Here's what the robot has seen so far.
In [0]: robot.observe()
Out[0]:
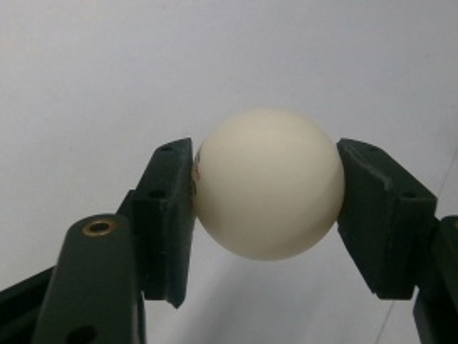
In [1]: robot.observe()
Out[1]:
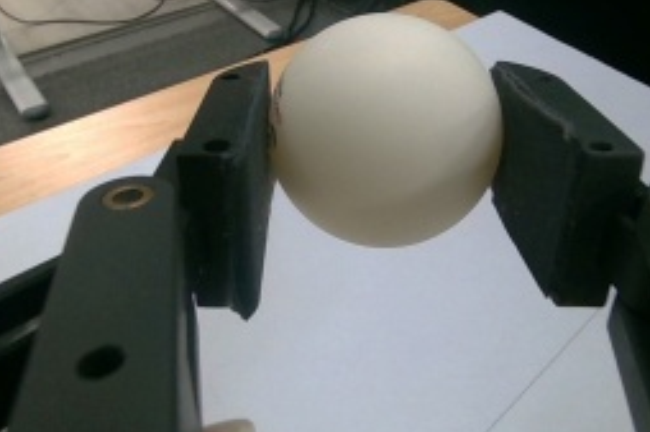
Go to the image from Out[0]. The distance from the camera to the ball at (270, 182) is 9.8 centimeters.
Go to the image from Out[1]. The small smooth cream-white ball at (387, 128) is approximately 4.4 centimeters in width.
